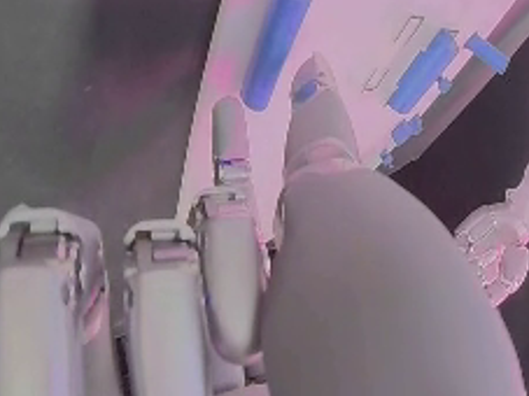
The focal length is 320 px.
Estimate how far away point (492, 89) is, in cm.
71.5
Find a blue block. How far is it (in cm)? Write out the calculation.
Position in the image: (427, 66)
Endpoints: (396, 111), (453, 31)
Size in pixels = √((453 - 396)² + (111 - 31)²) = 98 px
Actual size ≈ 6.4 cm
Distance from the camera = focal length · actual size / size in pixels = 320 · 6.4 / 98 = 20.9 cm
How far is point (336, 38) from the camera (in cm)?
16.1
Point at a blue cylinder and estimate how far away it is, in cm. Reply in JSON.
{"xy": [276, 40], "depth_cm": 11.4}
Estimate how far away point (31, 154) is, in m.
0.091
